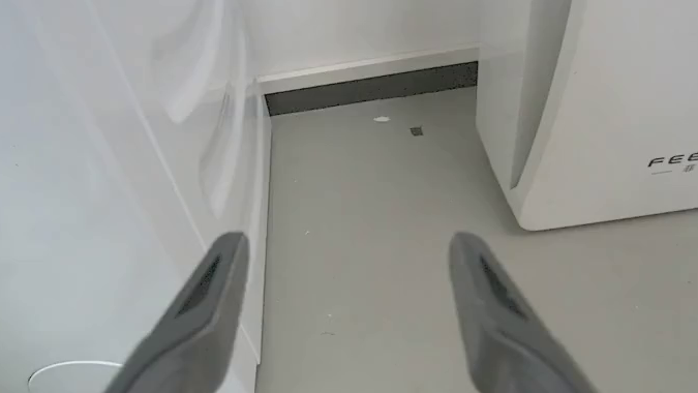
[INFO] pixel <193, 333> depth: 8.1 centimeters
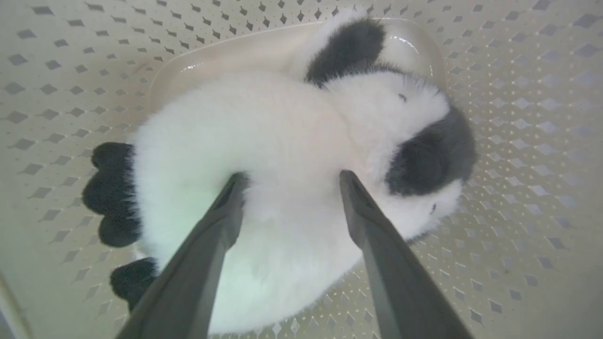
[INFO] pixel <517, 185> depth: 13.7 centimeters
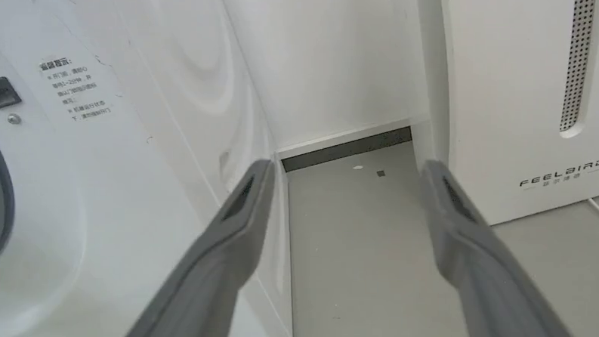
[INFO] the plain white FEELBIRD appliance near <523, 32> depth: 41.4 centimeters
